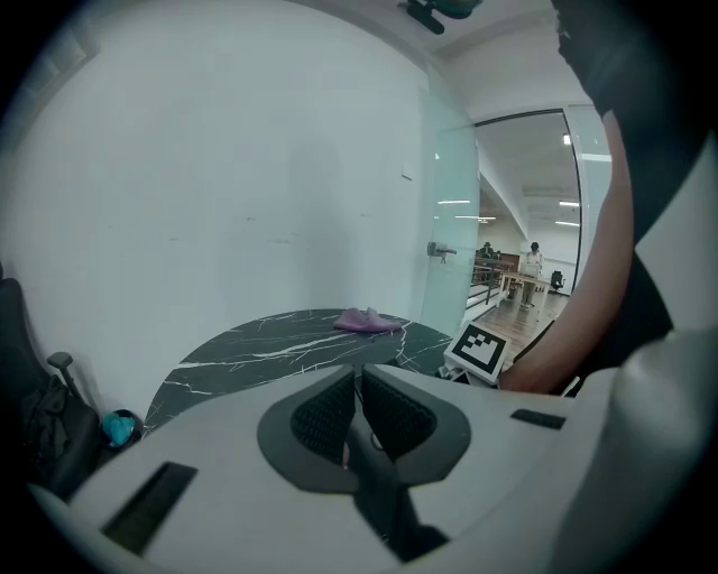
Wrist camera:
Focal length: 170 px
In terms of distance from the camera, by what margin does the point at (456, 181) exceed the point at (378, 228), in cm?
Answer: 20.3 cm.
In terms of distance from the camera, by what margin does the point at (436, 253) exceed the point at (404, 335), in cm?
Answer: 30.3 cm.
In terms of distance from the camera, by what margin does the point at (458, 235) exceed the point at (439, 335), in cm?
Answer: 61.4 cm.
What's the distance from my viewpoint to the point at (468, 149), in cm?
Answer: 103.0 cm.
